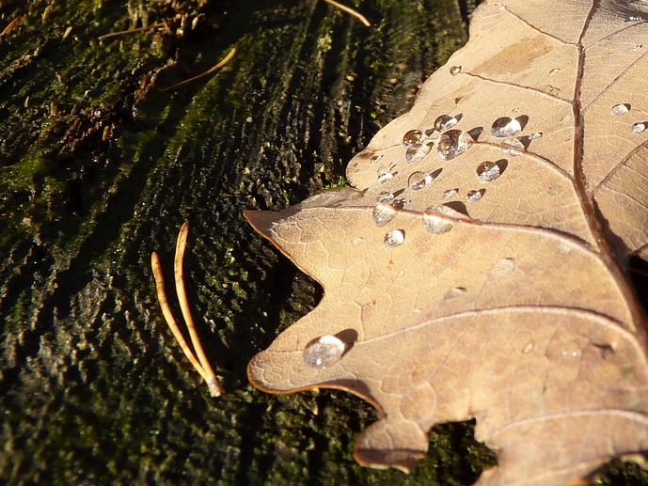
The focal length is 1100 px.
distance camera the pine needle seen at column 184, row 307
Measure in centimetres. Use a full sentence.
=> The photo places the pine needle seen at column 184, row 307 at a depth of 25.3 cm.
